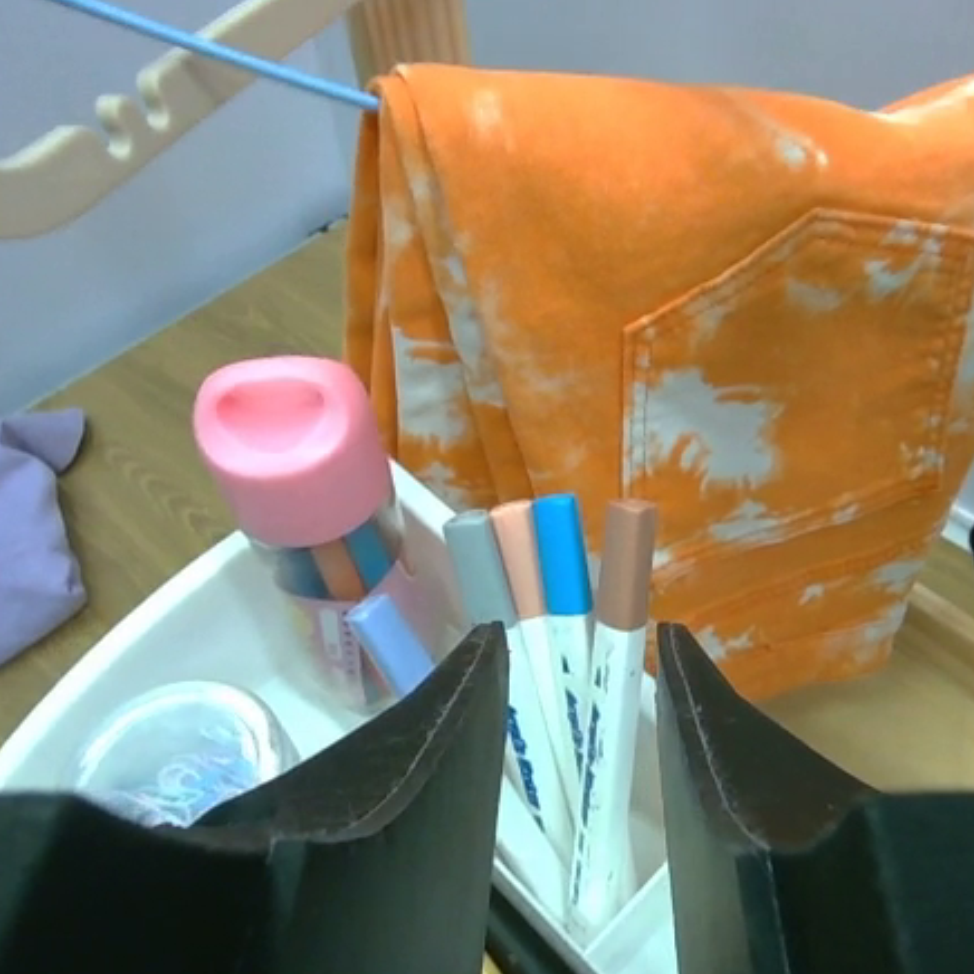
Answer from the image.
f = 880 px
Which is nearer the gripper: the white pen at x=602, y=865, or the white plastic divided tray at x=215, y=624?
the white pen

Robot, how far are your fingertips from the blue cap at x=557, y=512?
7.6 centimeters

